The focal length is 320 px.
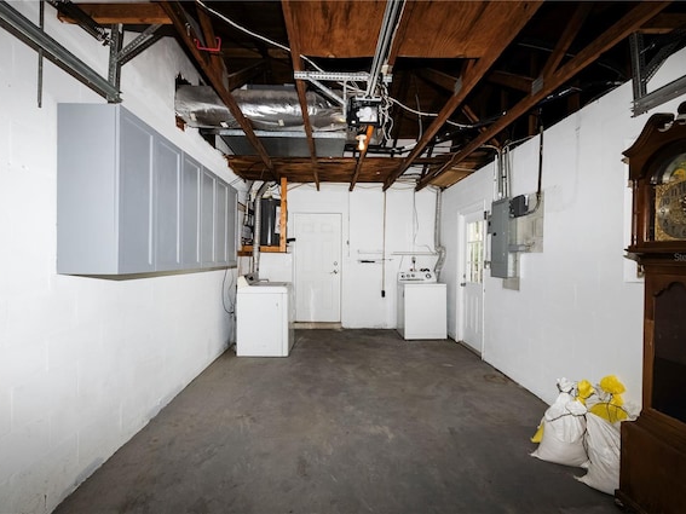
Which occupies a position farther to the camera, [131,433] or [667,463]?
[131,433]

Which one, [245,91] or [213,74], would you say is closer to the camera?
[213,74]

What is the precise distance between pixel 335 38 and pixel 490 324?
10.8 feet

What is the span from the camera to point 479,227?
429 cm

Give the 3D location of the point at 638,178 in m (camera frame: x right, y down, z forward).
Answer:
(1.48, -0.40, 1.65)

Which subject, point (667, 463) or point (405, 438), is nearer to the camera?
point (667, 463)

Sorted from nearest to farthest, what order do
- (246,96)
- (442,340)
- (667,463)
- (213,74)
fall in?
(667,463), (213,74), (246,96), (442,340)

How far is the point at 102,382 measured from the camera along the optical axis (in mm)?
1807

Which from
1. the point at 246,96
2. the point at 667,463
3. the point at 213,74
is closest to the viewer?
the point at 667,463

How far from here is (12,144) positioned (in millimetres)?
1253

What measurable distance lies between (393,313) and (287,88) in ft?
12.9

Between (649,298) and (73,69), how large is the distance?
120 inches

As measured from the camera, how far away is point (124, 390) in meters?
2.01

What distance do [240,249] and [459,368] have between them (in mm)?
3167

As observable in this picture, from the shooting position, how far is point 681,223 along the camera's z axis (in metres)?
1.49

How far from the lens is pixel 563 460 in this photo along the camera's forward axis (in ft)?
6.46

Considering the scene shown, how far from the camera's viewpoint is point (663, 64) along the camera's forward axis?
189cm

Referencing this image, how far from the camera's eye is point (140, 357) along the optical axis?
221cm

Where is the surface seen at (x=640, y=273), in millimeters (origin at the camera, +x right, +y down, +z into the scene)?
(1792, 101, 1988)

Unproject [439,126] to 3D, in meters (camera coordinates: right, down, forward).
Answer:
(0.81, -1.10, 2.70)

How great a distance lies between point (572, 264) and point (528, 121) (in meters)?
1.55

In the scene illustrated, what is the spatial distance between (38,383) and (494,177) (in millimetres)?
4112

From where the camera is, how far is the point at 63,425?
153cm
